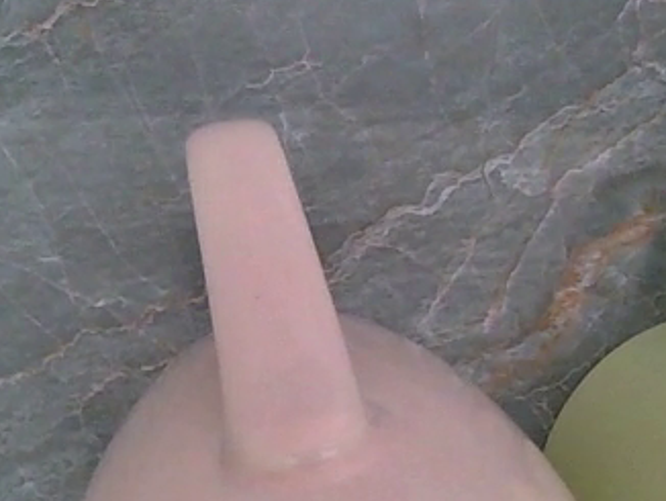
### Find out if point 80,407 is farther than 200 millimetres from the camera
no

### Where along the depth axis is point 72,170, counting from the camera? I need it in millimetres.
162 millimetres

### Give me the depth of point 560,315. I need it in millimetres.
172 millimetres

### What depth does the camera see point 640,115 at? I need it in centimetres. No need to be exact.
17 centimetres

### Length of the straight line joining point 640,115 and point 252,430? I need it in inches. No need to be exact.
5 inches

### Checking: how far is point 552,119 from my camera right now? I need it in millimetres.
172 millimetres

